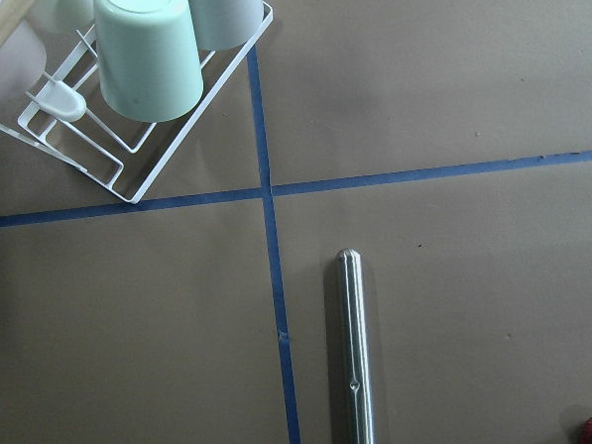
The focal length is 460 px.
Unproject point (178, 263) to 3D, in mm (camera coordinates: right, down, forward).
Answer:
(-107, 38, 422)

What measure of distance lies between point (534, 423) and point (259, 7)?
426 mm

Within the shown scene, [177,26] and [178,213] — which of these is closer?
[177,26]

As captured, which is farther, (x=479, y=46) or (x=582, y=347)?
(x=479, y=46)

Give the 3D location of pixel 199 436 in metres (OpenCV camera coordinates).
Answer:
(-0.085, 0.190, 0.406)

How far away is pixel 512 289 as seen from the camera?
0.42 metres

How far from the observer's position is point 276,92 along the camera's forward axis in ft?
1.45

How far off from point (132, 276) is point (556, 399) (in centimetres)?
40.2

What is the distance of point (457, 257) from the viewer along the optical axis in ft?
1.40

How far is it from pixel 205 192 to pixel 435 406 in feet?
0.94

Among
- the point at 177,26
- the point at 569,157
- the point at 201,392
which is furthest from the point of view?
the point at 569,157

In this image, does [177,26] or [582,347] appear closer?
[177,26]

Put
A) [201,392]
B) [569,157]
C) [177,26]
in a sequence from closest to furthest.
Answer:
[177,26] → [201,392] → [569,157]

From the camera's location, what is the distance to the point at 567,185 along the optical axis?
434mm

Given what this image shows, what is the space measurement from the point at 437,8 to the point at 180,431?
464 millimetres

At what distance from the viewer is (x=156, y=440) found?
40.5 cm

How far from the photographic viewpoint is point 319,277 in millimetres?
423

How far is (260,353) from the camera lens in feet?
1.36

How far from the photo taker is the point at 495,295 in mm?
423

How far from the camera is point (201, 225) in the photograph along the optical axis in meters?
0.43

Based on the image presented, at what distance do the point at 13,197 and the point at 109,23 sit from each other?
0.23m

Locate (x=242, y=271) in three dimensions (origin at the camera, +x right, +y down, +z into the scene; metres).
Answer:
(-0.049, 0.045, 0.422)

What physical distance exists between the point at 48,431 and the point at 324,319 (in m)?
0.26
